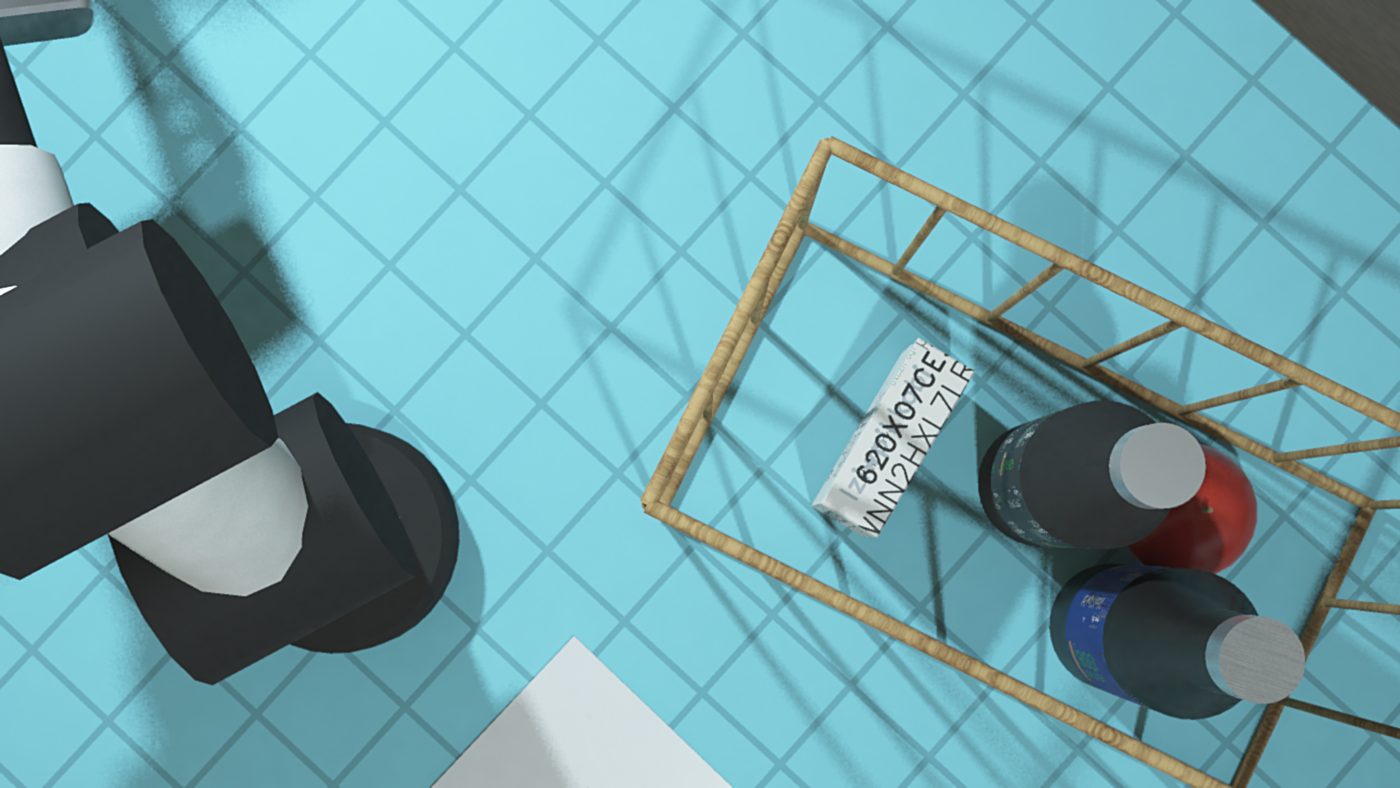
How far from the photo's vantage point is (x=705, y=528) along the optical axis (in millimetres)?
669

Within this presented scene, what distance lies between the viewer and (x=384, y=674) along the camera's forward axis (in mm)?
855

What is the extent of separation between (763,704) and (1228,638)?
0.924ft

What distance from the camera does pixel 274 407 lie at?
86.5 cm

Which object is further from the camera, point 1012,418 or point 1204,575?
point 1012,418

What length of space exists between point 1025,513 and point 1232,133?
245mm

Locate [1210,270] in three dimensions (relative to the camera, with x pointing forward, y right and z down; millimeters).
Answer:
(869, 247, -60)

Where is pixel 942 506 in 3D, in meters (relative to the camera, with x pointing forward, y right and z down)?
(0.860, 0.116, 0.054)

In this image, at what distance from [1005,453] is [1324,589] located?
18.3 cm

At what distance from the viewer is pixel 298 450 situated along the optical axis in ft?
2.17

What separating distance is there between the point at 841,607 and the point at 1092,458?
11.0cm

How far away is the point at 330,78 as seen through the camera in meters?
0.88

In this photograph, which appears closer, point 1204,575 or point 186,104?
point 1204,575

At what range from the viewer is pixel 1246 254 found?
86.9 cm

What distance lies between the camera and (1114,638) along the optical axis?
720mm

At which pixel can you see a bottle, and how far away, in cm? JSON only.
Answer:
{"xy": [1088, 477], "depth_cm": 68.0}

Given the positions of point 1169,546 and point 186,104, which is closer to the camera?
point 1169,546

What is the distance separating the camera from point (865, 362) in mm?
866
